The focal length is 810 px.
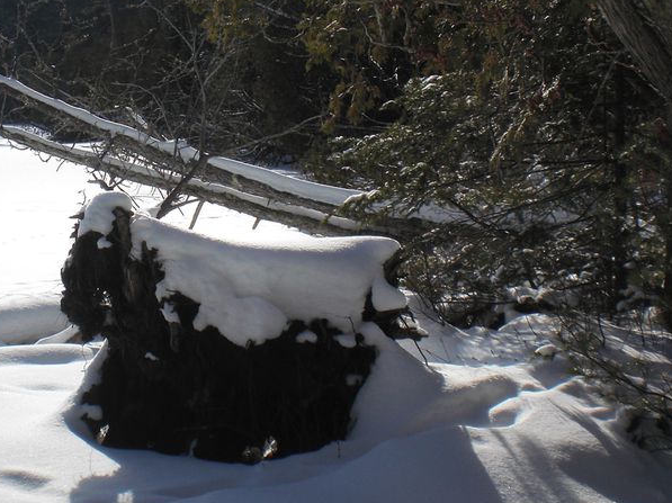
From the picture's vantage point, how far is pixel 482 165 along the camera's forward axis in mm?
5642

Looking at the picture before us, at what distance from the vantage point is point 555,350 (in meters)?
4.66

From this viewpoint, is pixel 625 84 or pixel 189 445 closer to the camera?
pixel 189 445

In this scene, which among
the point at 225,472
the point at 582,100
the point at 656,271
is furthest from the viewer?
the point at 582,100

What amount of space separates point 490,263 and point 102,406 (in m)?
2.92

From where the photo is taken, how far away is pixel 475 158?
602 cm

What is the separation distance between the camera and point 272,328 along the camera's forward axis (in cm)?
363

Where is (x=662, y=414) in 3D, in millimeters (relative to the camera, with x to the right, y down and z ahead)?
(1499, 752, 3971)

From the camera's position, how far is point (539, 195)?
5.59 metres

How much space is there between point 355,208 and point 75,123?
2389 mm

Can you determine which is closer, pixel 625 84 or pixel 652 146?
pixel 652 146

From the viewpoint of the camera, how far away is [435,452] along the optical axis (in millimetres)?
3410

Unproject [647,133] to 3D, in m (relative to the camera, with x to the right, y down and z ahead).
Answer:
(1.77, -0.68, 4.84)

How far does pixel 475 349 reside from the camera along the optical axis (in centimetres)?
561

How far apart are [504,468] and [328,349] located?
0.92 m

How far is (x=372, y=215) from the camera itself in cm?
538

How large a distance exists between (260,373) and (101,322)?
81 cm

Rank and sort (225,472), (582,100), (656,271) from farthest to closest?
(582,100), (656,271), (225,472)

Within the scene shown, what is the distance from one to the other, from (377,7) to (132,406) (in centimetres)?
216

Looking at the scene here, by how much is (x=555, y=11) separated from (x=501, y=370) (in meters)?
1.92

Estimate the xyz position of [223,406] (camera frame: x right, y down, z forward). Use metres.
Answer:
(-0.51, 0.70, 3.67)

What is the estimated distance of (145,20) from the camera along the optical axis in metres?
17.3

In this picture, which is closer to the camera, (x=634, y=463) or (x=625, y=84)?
(x=634, y=463)
